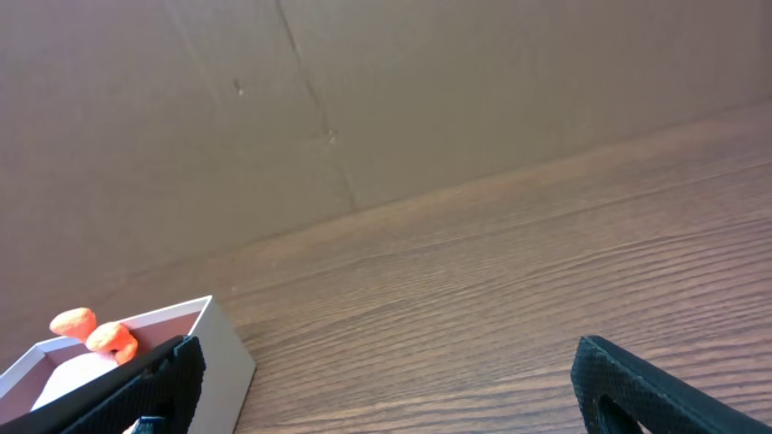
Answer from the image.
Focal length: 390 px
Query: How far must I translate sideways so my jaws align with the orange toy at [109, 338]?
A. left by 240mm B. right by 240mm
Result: A. left by 240mm
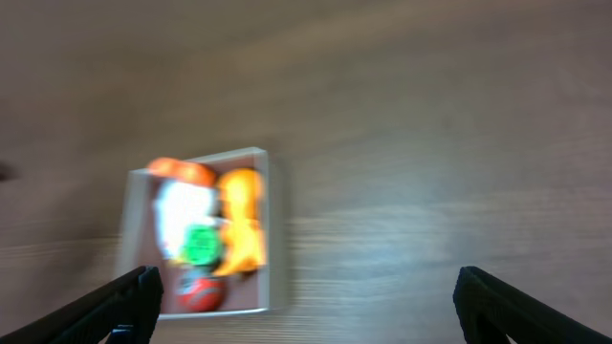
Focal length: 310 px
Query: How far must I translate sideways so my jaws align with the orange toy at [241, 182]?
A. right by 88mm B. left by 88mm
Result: B. left by 88mm
